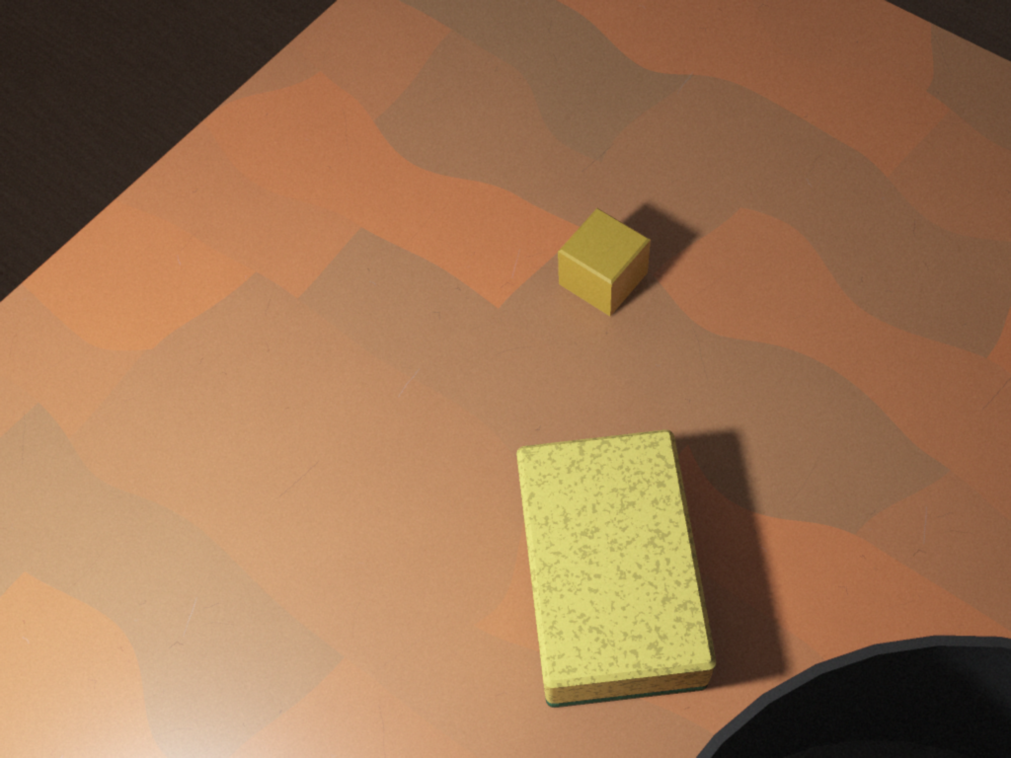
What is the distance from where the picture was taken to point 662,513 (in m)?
0.45

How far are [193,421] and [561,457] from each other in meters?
0.16

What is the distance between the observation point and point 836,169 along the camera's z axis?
55.6 cm

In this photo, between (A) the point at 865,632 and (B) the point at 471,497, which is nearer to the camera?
(A) the point at 865,632

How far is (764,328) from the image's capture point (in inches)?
20.43

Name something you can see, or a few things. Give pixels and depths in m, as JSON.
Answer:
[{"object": "cube", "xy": [603, 262], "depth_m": 0.506}]

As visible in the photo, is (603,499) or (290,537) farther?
(290,537)

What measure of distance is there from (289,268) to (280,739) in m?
0.21

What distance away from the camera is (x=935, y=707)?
392mm

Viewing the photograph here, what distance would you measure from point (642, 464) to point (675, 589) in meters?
0.05

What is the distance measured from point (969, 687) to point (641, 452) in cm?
14.2

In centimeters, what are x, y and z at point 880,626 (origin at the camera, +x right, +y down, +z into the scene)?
(14.0, 9.2, 45.7)

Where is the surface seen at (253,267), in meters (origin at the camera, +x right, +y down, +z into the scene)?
(-0.113, -0.050, 0.548)

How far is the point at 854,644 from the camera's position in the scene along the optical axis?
17.88 inches

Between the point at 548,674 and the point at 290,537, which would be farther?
the point at 290,537

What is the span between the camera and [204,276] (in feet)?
1.79

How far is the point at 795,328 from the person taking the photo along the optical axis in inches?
20.40

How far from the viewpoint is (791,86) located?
580mm
